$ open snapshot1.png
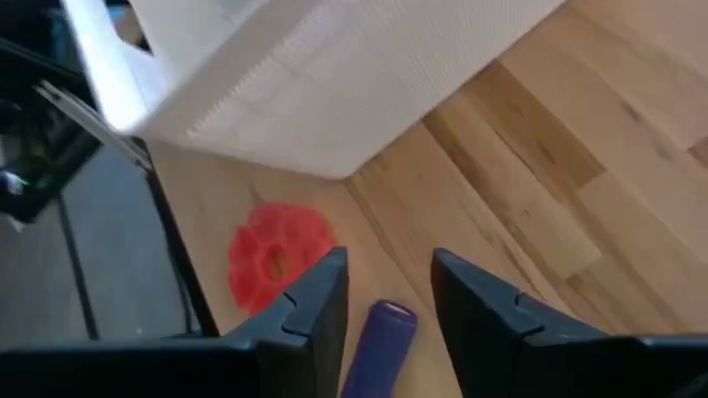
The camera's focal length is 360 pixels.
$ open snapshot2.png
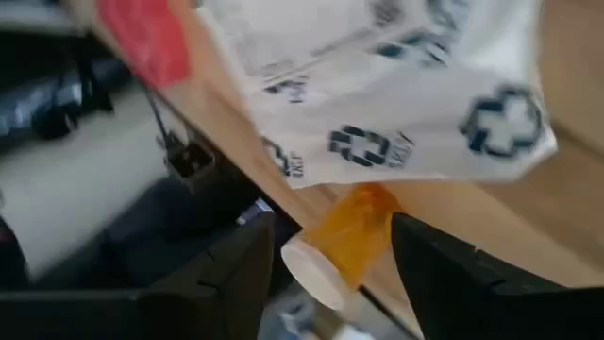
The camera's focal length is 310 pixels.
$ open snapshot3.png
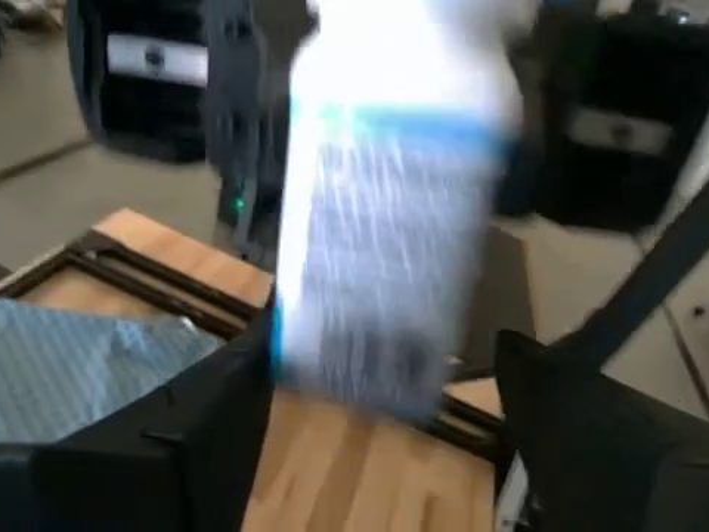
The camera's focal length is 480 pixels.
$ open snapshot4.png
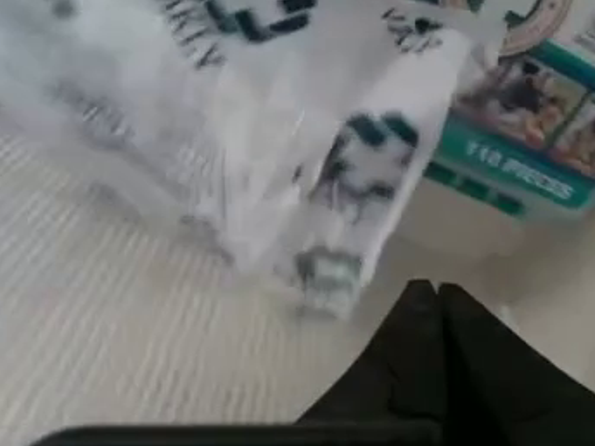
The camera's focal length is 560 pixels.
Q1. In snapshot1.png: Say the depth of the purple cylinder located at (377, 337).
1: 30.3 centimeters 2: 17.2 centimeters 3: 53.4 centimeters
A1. 1

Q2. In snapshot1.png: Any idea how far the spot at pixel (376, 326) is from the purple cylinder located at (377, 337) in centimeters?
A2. 0.9 centimeters

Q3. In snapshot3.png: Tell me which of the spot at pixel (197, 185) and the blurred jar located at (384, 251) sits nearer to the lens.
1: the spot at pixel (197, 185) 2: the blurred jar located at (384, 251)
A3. 2

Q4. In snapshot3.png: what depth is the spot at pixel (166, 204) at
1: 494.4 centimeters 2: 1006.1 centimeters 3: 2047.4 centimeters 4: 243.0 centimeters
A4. 4

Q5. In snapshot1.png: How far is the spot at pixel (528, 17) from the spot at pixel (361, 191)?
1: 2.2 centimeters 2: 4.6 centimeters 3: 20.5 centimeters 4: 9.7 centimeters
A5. 3

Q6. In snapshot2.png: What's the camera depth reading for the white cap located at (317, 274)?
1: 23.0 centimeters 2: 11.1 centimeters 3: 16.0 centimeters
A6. 3

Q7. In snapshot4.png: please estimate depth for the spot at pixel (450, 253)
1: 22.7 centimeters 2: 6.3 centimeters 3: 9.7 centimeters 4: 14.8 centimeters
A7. 1

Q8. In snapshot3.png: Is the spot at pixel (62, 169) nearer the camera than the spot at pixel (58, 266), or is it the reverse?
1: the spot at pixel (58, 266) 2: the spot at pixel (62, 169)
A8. 1

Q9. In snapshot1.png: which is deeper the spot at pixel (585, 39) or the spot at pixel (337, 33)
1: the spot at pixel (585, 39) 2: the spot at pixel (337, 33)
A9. 1

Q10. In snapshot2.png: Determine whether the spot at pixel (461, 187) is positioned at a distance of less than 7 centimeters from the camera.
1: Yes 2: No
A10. 2

